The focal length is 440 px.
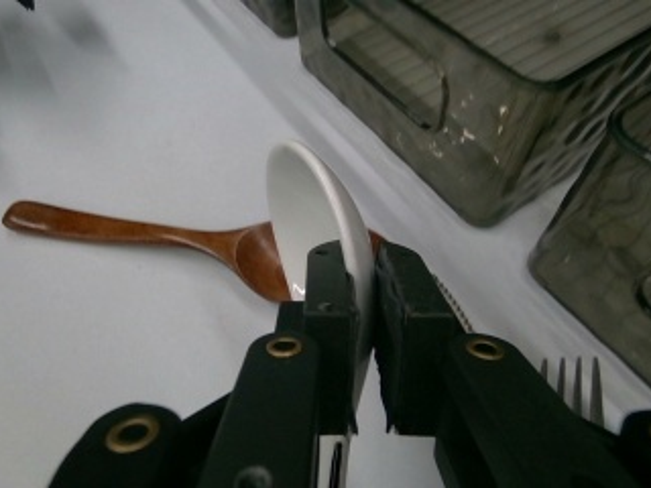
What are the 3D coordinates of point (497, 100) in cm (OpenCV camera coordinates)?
(5.5, -4.6, 14.2)

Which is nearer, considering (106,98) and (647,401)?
(647,401)

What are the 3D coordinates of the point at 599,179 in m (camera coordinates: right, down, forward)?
(0.079, -0.019, 0.130)

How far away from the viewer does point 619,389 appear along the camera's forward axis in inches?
6.06

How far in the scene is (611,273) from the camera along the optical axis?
14.3cm

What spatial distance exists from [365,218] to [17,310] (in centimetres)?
15.5

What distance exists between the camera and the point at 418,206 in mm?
199

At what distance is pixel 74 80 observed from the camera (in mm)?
267

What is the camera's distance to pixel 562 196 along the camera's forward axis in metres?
0.20

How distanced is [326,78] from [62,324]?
174 millimetres

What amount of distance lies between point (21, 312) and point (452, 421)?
7.40 inches

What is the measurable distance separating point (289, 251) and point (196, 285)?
47mm

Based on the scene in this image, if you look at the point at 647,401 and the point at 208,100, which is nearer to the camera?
the point at 647,401

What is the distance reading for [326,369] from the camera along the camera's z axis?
73mm

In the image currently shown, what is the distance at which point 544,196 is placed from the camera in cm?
19.8

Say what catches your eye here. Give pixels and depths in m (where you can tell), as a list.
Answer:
- wooden spoon (149,236): 0.188 m
- white spoon (316,218)
- metal fork (576,389): 0.150 m

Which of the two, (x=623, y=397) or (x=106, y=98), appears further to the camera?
(x=106, y=98)

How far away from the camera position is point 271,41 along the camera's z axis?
10.73 inches
